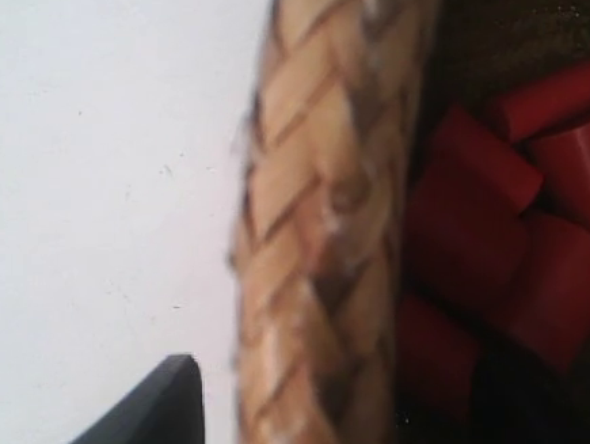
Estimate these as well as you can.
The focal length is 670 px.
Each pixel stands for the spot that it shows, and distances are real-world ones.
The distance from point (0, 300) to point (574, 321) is 222 mm.
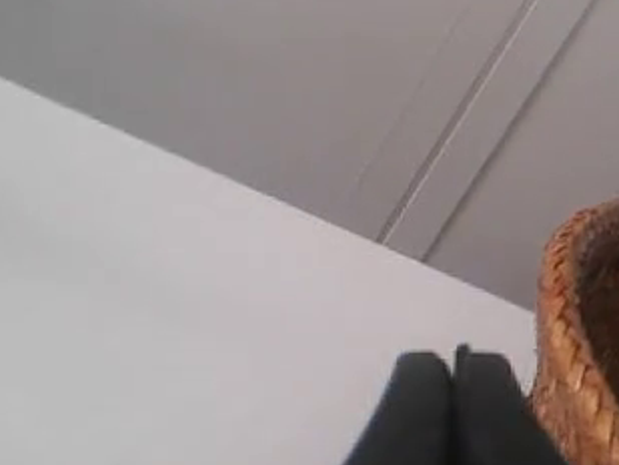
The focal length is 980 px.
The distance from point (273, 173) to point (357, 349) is 568 mm.
